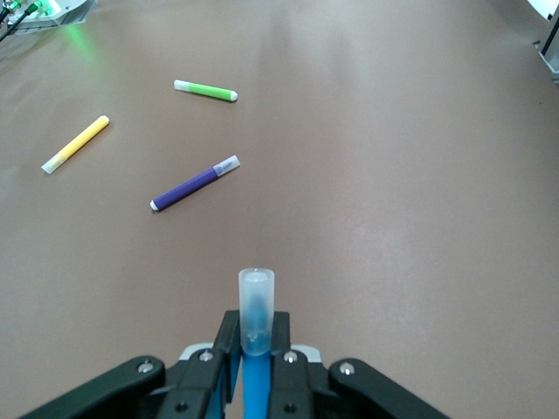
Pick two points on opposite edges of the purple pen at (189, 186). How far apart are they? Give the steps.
Real size ≈ 13.0 cm
Edge pixels: (152, 207), (238, 160)
Size in pixels = √((238 - 152)² + (207 - 160)²) = 98 px
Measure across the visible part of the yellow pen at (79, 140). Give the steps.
Real size ≈ 13.0 cm
Edge pixels: (45, 170), (107, 117)
Size in pixels = √((107 - 45)² + (170 - 117)²) = 82 px
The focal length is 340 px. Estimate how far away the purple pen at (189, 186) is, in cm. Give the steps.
Depth = focal length · real size / size in pixels = 340 · 13.0 / 98 = 45.1 cm
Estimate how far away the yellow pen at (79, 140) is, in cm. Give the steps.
Depth = focal length · real size / size in pixels = 340 · 13.0 / 82 = 53.9 cm
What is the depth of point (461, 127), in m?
0.44
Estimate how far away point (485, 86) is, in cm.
47.1
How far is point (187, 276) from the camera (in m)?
0.39
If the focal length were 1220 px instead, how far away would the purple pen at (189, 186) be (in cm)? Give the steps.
Depth = focal length · real size / size in pixels = 1220 · 13.0 / 98 = 161.8 cm
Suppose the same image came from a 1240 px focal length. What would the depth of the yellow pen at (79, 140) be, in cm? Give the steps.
Depth = focal length · real size / size in pixels = 1240 · 13.0 / 82 = 196.6 cm
